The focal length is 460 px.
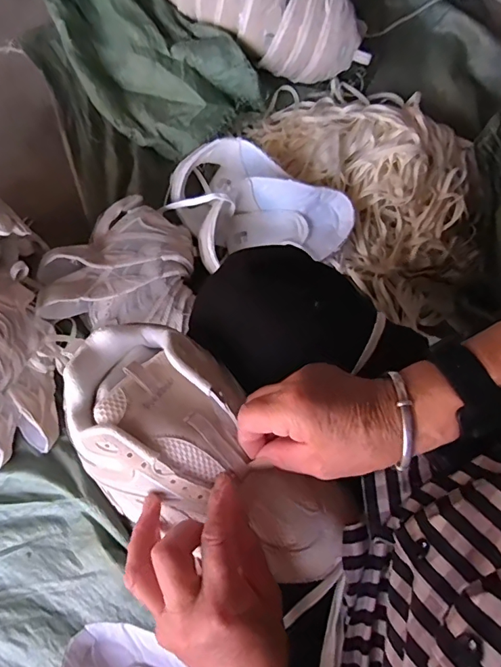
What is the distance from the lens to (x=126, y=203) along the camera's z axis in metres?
0.690

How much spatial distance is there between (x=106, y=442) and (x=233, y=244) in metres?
0.488

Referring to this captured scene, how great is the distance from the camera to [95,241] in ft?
2.162

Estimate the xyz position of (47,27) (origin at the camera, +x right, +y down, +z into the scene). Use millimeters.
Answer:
(-383, -579, 871)

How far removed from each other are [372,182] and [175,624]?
64.2 cm

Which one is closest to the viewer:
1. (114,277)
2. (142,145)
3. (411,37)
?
(114,277)

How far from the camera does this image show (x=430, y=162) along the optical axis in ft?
2.340

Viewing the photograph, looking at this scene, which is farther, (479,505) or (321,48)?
(321,48)

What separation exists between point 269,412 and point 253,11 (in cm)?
74.2

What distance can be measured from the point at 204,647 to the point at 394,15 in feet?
3.557

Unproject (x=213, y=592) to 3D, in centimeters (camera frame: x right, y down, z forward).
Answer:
(-2.2, 15.2, 27.0)

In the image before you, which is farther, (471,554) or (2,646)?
(2,646)

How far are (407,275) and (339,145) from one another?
235mm

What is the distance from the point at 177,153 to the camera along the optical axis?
82.0cm

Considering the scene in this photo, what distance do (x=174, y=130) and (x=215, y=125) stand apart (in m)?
0.072

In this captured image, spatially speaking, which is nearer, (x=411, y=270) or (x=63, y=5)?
(x=411, y=270)

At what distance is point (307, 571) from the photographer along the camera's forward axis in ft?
1.104

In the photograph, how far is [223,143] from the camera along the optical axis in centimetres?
71.2

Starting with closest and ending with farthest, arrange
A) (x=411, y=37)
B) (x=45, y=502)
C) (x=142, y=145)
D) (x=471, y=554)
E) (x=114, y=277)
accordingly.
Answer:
1. (x=471, y=554)
2. (x=114, y=277)
3. (x=45, y=502)
4. (x=142, y=145)
5. (x=411, y=37)

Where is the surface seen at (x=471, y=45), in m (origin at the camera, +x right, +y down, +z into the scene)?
(0.411, -0.536, 0.858)

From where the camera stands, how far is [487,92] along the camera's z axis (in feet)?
2.866

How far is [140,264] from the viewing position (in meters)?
0.643

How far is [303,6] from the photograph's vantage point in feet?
2.449
